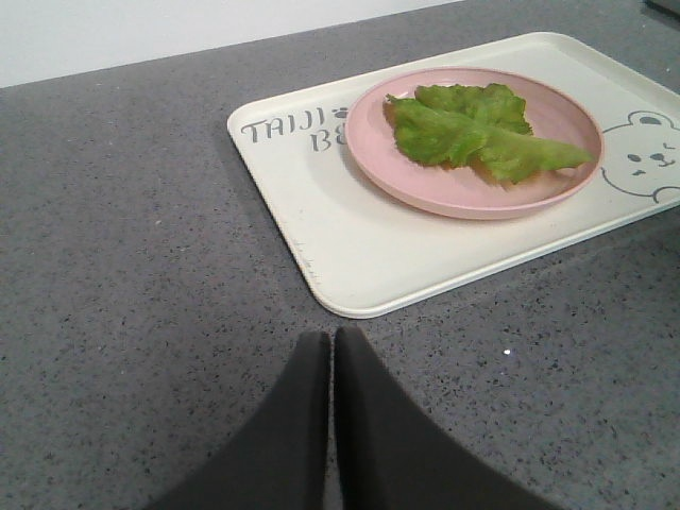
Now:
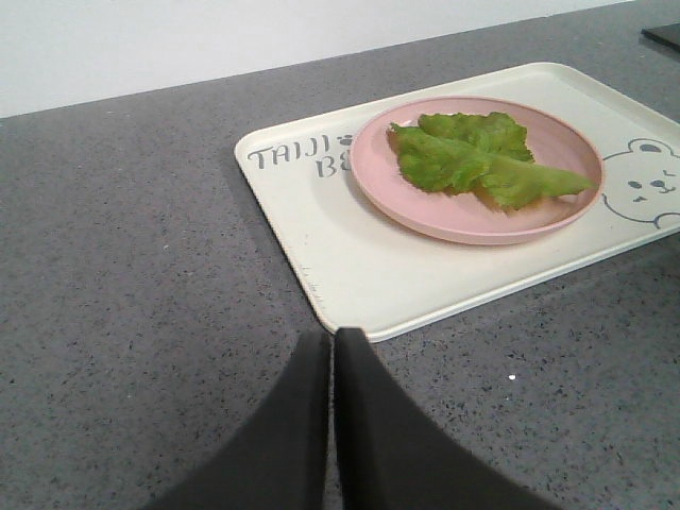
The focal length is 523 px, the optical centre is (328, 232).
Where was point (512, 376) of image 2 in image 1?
[507, 351]
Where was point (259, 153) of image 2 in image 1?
[253, 126]
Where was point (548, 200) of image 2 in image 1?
[547, 173]
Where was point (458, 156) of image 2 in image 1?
[456, 129]
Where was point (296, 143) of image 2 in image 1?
[291, 117]
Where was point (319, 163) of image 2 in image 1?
[314, 136]
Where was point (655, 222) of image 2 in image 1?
[653, 196]
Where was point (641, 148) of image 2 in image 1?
[641, 120]
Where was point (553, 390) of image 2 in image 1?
[547, 365]
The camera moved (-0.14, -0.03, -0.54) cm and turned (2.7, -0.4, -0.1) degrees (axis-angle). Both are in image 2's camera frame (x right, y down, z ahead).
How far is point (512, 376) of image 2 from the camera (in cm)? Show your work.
Match in image 1: (507, 351)
Lens distortion: small
Without the rotation = (507, 351) rotated by (-2.7, 0.4, 0.1) degrees = (513, 378)
Disparity in y = 378 − 376 = 2 px, too small to triangulate
Depth by eye ≈ 30.0 cm
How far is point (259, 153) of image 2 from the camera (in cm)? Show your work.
Match in image 1: (253, 126)
Lens distortion: small
Without the rotation = (253, 126) rotated by (-2.7, 0.4, 0.1) degrees = (257, 151)
Disparity in x = 257 − 259 = -2 px, too small to triangulate
Depth by eye ≈ 49.0 cm
